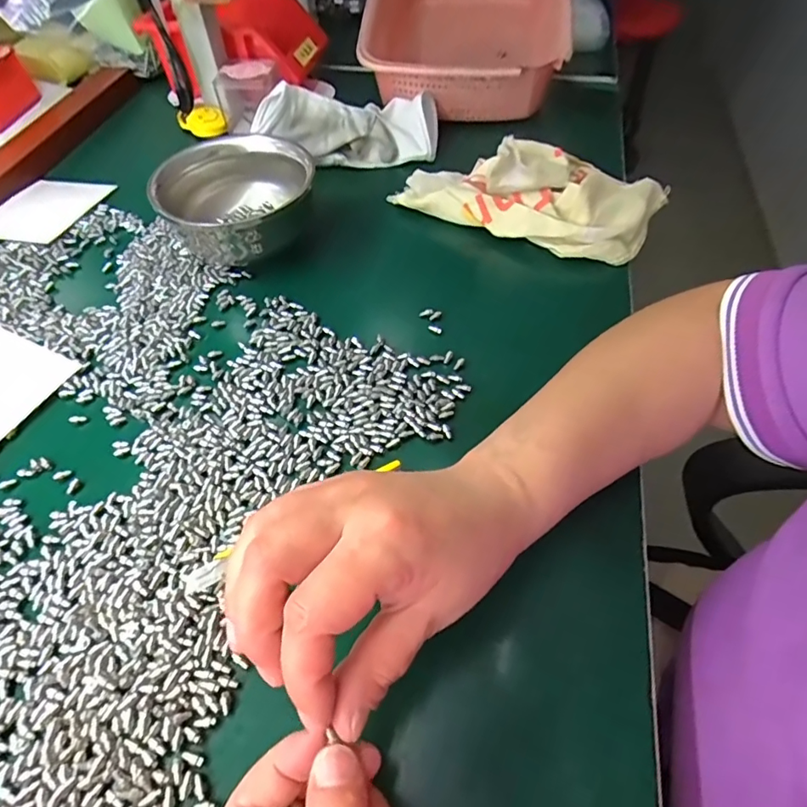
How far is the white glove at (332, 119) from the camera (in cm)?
51.0
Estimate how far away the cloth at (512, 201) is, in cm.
43.4
